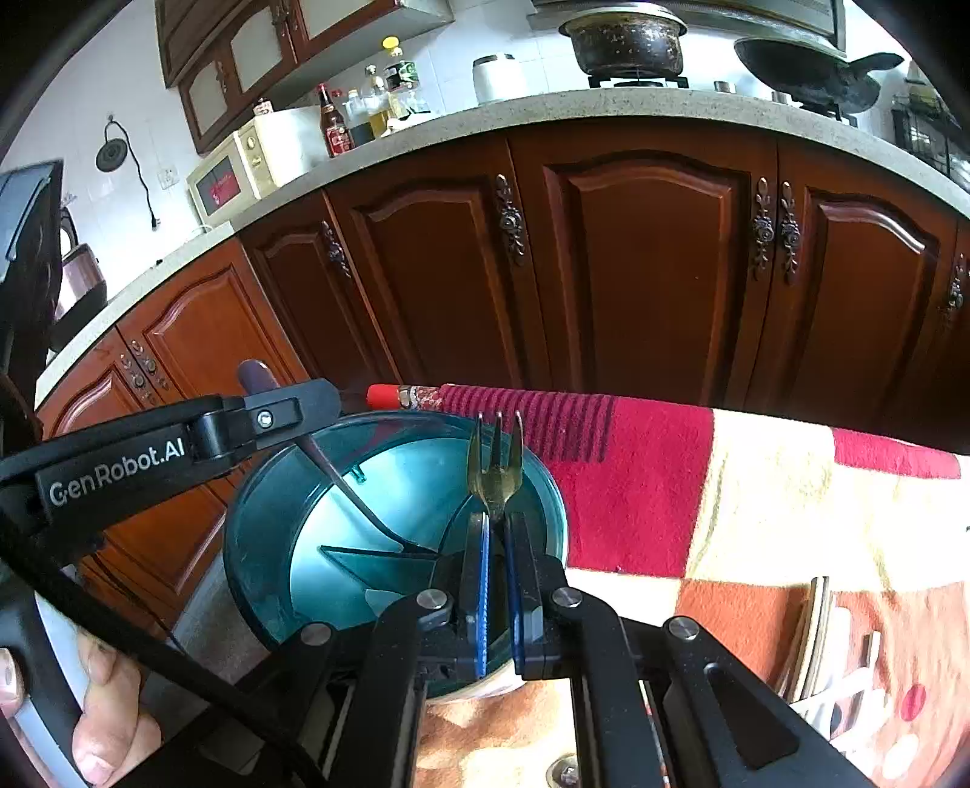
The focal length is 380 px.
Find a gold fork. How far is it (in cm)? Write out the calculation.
Position in the image: (496, 482)
Edge pixels: (467, 467), (521, 467)
Size in pixels = 521 − 467 = 54 px
True size ≈ 2.0 cm
Depth = focal length × true size / size in pixels = 380 × 2.0 / 54 = 14.1 cm
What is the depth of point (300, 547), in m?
0.142
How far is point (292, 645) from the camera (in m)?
0.062
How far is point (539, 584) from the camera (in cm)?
8.8
